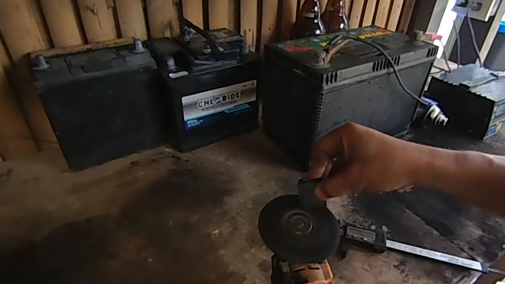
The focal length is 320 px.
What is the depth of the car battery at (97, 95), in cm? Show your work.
Edge pixels: (83, 44), (112, 160)
Actual size ≈ 23.2 cm
Size in the image = √((112 − 83)² + (160 − 44)²) = 120 px
Depth = focal length × actual size / size in the image = 320 × 23.2 / 120 = 61.9 cm
